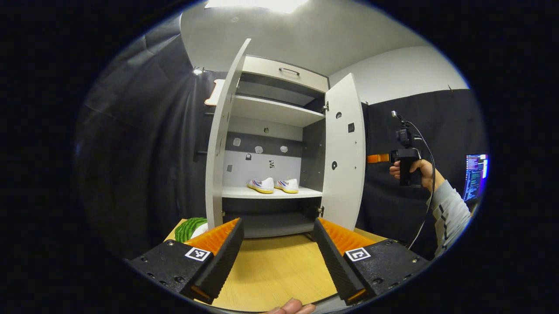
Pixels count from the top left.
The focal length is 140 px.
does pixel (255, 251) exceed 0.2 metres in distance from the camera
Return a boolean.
true
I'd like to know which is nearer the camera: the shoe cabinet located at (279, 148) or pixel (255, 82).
pixel (255, 82)
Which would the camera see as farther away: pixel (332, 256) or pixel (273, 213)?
pixel (273, 213)
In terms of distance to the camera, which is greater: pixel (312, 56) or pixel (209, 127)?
pixel (312, 56)
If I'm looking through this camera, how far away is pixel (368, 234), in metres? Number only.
0.707
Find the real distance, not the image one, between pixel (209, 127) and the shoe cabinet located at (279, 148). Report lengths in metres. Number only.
0.538
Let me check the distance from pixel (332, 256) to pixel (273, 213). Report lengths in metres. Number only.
0.781
